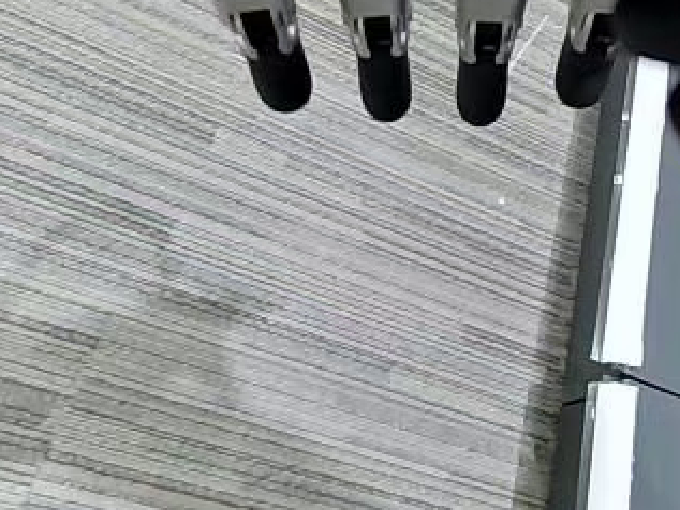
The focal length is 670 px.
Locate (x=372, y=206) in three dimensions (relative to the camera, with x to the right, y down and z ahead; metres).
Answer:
(0.035, -0.052, 0.732)

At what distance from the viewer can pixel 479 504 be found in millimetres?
657

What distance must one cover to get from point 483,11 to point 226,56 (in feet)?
2.093

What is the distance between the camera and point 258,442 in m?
0.625

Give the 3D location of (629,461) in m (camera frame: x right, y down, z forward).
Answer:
(0.249, 0.181, 0.545)

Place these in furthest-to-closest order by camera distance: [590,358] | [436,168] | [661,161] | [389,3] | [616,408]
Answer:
1. [436,168]
2. [661,161]
3. [590,358]
4. [616,408]
5. [389,3]

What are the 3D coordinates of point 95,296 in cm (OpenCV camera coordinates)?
(-20.5, 3.7, 63.3)

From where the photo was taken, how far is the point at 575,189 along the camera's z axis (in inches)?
32.33

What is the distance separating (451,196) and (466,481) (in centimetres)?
31.4

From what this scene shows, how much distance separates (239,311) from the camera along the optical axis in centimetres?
65.8

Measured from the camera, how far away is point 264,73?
17.4 centimetres

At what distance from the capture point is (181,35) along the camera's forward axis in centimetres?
73.8

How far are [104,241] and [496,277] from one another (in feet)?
1.293

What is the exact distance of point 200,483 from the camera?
60.4 cm

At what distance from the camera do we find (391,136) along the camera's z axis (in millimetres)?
768

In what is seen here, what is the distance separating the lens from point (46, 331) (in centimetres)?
61.5

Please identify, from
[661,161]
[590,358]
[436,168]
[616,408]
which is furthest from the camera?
[436,168]

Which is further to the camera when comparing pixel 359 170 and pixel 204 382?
pixel 359 170

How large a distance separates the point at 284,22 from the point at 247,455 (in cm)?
52.4

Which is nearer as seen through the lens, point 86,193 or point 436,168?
point 86,193

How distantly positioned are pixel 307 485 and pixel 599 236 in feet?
1.298

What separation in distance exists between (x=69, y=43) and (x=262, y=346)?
0.343 meters

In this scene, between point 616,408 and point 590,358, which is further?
point 590,358
